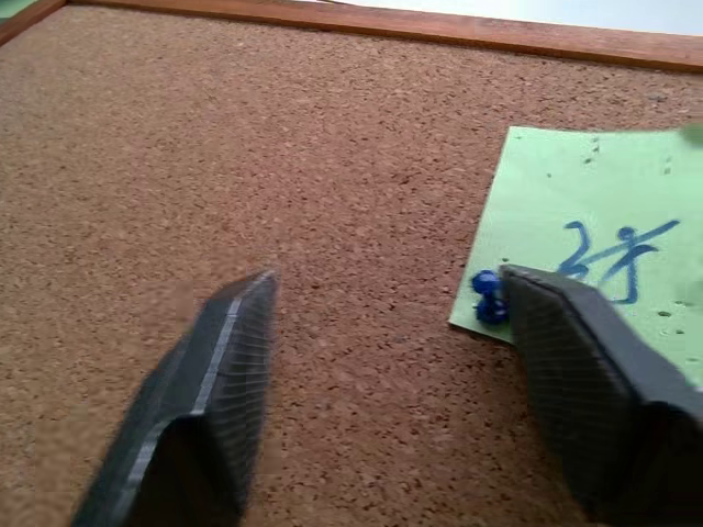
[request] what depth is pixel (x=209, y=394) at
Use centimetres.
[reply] Roughly 6.5 cm.
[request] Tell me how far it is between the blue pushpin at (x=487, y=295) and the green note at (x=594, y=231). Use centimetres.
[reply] Roughly 3.7 cm in a straight line.
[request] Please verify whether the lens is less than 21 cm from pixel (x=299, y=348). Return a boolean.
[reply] True
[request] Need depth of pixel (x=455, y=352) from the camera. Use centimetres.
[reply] The depth is 10.0 cm.
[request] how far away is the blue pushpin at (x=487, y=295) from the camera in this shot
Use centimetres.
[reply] About 10.1 cm from the camera.
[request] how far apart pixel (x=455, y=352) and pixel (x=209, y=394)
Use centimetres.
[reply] About 5.7 cm apart.
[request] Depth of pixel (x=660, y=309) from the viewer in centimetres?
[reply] Depth: 9.7 cm.
